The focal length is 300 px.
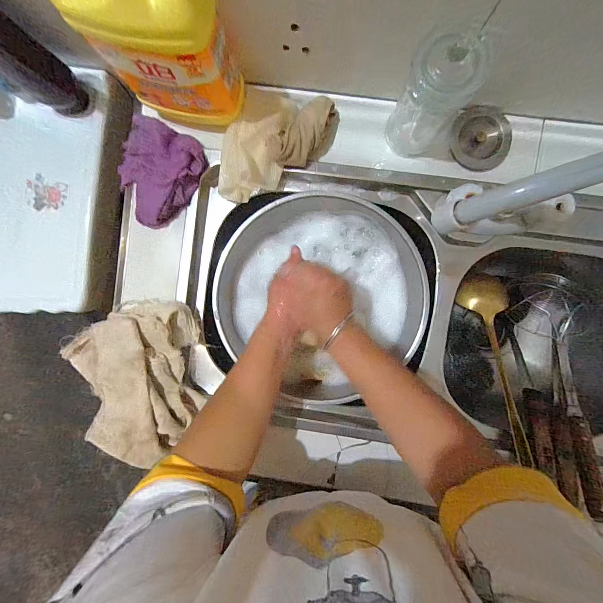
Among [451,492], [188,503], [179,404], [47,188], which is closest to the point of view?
[188,503]

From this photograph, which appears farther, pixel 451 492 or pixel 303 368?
pixel 303 368

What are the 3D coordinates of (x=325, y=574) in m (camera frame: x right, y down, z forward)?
(0.017, 0.201, 0.217)

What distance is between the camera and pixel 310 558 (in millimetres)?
231

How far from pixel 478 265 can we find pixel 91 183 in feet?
2.208

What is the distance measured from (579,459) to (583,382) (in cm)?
15.0

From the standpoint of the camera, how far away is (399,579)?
211mm

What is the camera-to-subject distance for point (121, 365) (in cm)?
41.9

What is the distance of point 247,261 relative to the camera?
1.688 feet

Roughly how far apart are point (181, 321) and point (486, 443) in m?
0.413

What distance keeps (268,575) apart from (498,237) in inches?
18.33

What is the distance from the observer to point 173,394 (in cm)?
43.0

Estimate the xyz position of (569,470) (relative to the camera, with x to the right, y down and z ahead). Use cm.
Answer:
(36.2, 22.9, 39.9)

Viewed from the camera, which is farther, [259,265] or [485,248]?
[259,265]

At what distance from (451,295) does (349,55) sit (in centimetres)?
39.4

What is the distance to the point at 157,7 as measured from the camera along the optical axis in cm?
26.0

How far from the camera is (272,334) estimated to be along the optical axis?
38.9 cm

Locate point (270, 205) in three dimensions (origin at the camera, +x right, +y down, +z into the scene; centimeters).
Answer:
(-4.7, -14.7, 45.5)

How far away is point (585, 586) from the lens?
186 millimetres

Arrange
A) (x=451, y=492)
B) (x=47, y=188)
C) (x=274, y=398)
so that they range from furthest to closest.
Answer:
1. (x=47, y=188)
2. (x=274, y=398)
3. (x=451, y=492)

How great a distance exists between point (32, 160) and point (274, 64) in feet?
1.371

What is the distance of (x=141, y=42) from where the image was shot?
29.6cm

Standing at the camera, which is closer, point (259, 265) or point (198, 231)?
point (198, 231)
